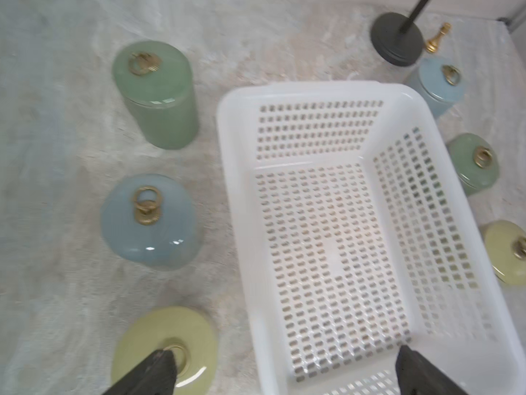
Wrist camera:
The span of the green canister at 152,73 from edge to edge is 73 mm.
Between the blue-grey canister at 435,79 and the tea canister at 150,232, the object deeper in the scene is the blue-grey canister.
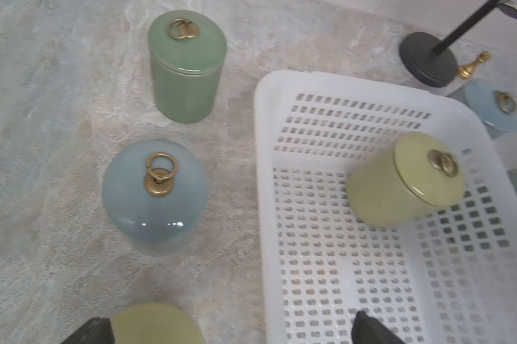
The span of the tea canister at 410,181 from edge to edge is 71 mm.
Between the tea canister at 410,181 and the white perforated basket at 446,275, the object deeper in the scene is the white perforated basket.
